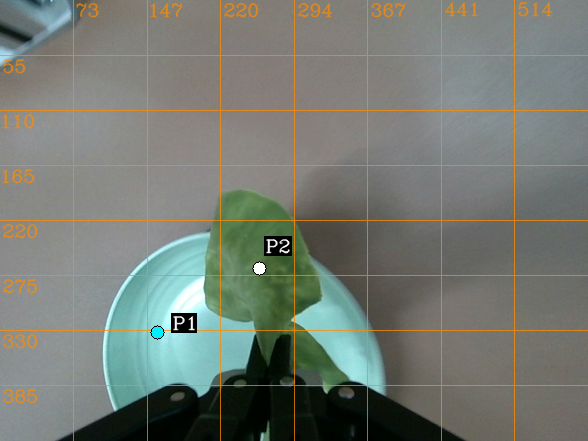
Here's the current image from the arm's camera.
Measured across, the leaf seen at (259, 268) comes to 5.7 cm.
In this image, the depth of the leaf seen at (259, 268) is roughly 14.8 cm.
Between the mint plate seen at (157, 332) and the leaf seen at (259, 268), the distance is 16.4 cm.
